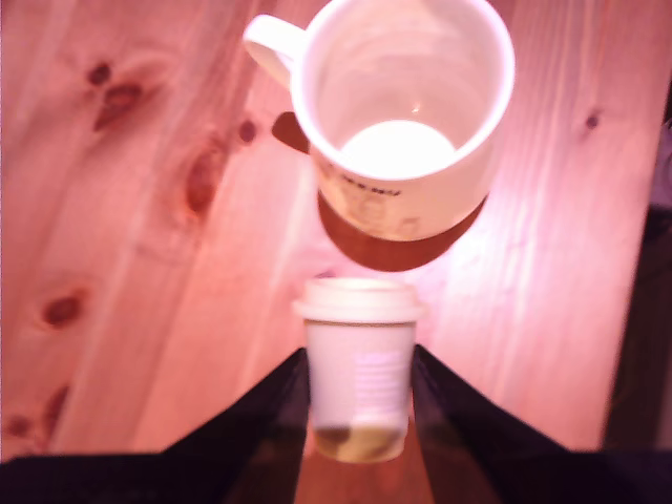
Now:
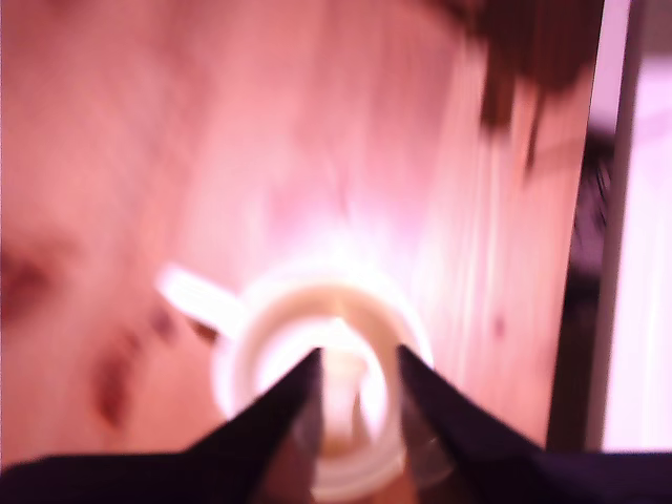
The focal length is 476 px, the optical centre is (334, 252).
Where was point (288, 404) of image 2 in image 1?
on the gripper
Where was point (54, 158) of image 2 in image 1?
out of view
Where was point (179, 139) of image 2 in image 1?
out of view
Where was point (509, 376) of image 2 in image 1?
[549, 196]
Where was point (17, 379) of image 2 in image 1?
[63, 195]
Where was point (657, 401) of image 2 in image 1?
out of view
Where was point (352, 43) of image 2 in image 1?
out of view
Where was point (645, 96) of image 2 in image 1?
out of view
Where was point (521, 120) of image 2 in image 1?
out of view
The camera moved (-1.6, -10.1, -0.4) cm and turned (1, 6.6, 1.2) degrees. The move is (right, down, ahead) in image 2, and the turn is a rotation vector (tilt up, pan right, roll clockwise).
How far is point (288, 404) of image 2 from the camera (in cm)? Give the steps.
Same point in image 1: it moves with the camera, so can't triangulate
Depth by eye ≈ 9.7 cm
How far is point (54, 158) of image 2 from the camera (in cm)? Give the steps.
Same point in image 1: out of view, so can't triangulate
Depth by eye ≈ 30.8 cm
